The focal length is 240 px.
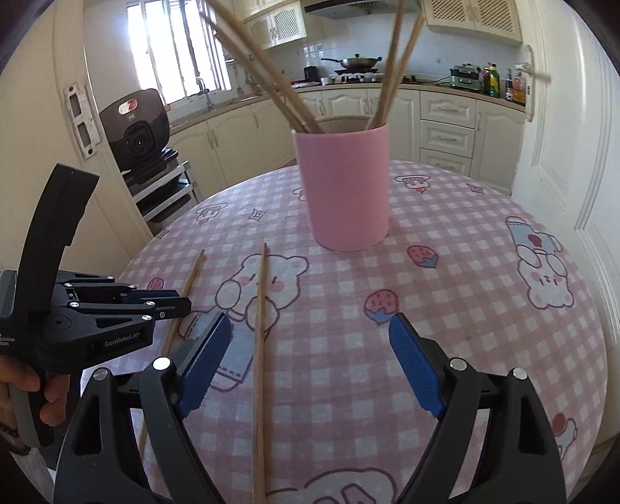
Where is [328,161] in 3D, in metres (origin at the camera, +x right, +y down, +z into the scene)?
(0.014, -0.065, 0.163)

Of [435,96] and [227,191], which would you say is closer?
[227,191]

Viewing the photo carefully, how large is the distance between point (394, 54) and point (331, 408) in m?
0.24

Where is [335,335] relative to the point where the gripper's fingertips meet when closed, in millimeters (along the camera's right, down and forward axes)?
(17, 21, 27)

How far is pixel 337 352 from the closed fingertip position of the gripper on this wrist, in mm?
38

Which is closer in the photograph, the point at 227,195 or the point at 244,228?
the point at 244,228

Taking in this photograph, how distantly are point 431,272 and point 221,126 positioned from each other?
1.74m

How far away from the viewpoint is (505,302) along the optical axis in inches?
5.51

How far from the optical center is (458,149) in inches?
52.23

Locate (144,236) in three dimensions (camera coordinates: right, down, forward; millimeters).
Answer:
(-307, -30, 370)

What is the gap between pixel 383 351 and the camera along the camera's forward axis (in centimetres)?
14.0

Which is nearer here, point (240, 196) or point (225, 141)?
point (240, 196)

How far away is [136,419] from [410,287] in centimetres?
24.3

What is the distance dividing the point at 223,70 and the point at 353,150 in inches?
100.06

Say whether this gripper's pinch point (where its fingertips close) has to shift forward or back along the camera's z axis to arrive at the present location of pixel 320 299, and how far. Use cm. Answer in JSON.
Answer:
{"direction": "forward", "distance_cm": 5.2}

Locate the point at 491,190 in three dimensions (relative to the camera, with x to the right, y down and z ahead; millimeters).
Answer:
(259, -88, 259)

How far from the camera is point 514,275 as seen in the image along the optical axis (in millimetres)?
156

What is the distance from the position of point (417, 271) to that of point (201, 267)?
21.0cm

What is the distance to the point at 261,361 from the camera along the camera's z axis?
0.488ft

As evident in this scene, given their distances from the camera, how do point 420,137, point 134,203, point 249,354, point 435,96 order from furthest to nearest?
point 420,137 → point 435,96 → point 134,203 → point 249,354

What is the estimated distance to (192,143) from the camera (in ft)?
4.36

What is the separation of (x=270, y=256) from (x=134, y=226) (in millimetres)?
307

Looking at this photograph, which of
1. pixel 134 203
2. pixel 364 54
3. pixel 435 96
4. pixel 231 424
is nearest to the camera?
pixel 231 424

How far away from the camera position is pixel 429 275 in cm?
17.9

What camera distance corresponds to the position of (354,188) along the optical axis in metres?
0.17

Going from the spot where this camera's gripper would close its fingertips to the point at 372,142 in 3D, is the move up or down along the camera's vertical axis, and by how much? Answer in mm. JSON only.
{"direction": "up", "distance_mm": 114}

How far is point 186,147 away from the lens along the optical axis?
1306 mm
